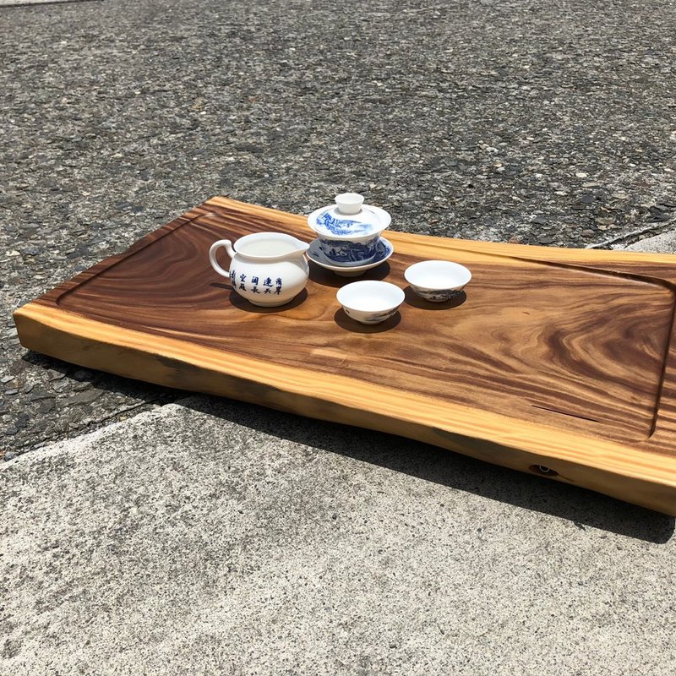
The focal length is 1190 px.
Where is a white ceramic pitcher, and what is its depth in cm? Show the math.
Position in the image: (264, 267)
Opposite edges: (209, 255), (307, 275)
Size in pixels = sqrt((307 - 209)**2 + (275 - 255)**2) = 100 px
Real size ~ 11.0 cm
Distance from the camera = focal length * real size / size in pixels = 1190 * 11.0 / 100 = 130.9 cm
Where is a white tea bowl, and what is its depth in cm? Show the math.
Position in the image: (370, 300)
Opposite edges: (338, 301), (403, 300)
Size in pixels = sqrt((403 - 338)**2 + (301 - 300)**2) = 65 px
Real size ~ 7.1 cm
Distance from the camera = focal length * real size / size in pixels = 1190 * 7.1 / 65 = 130.0 cm
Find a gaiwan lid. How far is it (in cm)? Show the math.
Position in the image: (348, 218)
Opposite edges: (308, 220), (389, 216)
Size in pixels = sqrt((389 - 308)**2 + (220 - 216)**2) = 81 px
Real size ~ 9.2 cm
Distance from the camera = focal length * real size / size in pixels = 1190 * 9.2 / 81 = 135.2 cm
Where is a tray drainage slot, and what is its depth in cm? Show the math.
Position in the image: (564, 413)
Opposite edges: (531, 405), (597, 421)
Size in pixels = sqrt((597 - 531)**2 + (421 - 405)**2) = 68 px
Real size ~ 6.7 cm
Distance from the camera = focal length * real size / size in pixels = 1190 * 6.7 / 68 = 117.2 cm
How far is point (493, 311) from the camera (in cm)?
130.3
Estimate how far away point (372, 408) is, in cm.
116.9
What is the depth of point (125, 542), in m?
1.15
